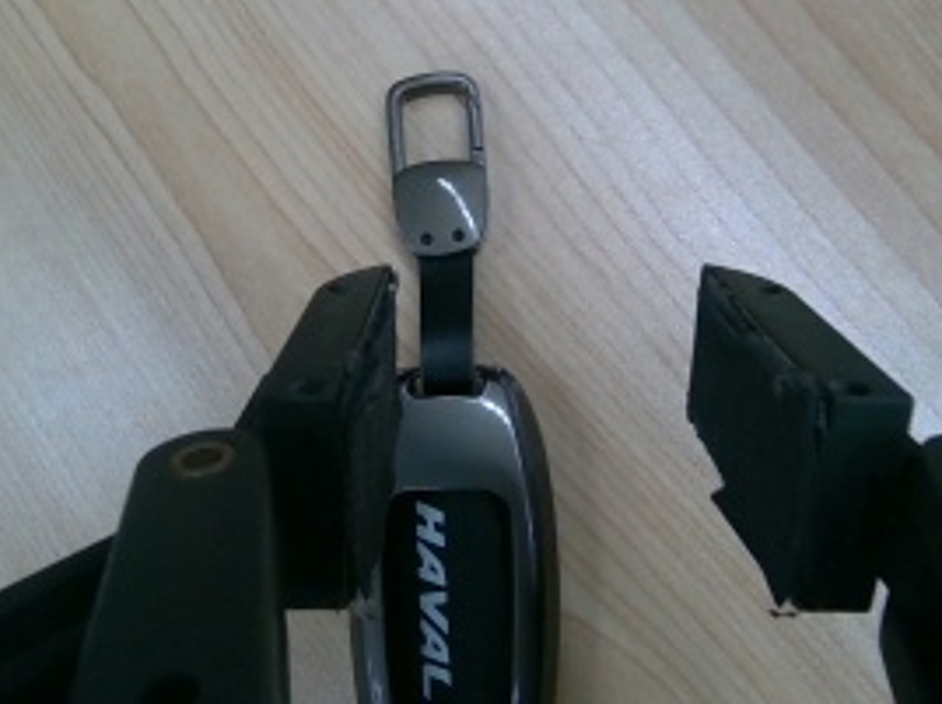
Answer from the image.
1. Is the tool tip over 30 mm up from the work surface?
yep
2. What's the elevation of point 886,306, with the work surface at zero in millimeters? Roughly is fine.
Its height is 0 mm.
